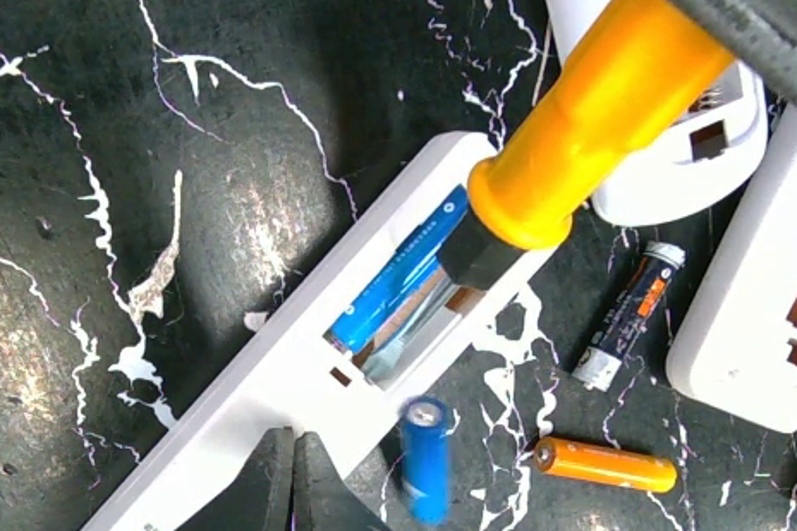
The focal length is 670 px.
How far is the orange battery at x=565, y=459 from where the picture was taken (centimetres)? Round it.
19 centimetres
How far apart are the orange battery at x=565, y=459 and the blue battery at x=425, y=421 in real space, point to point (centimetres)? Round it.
5 centimetres
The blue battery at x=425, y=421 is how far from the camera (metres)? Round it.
0.16 metres
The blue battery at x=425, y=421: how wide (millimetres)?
11 millimetres
